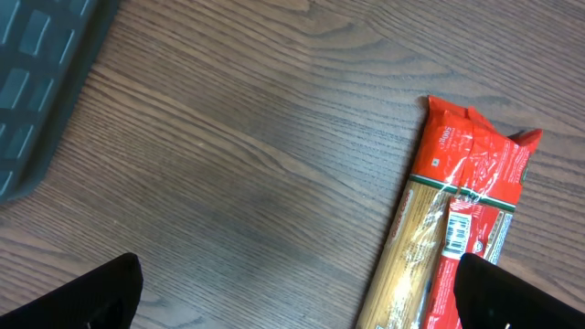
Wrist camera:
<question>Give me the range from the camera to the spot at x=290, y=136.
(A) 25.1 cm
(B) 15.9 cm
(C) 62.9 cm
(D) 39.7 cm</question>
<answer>A</answer>
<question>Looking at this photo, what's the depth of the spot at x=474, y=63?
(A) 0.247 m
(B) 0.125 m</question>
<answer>A</answer>
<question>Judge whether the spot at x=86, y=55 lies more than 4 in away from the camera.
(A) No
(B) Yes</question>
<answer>B</answer>
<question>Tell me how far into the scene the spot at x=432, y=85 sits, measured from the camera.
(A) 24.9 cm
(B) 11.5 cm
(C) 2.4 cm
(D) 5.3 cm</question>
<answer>A</answer>
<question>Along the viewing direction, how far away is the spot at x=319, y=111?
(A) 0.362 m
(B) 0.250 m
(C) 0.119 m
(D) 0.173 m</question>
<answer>B</answer>
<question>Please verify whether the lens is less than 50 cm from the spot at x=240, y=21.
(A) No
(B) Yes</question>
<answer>B</answer>
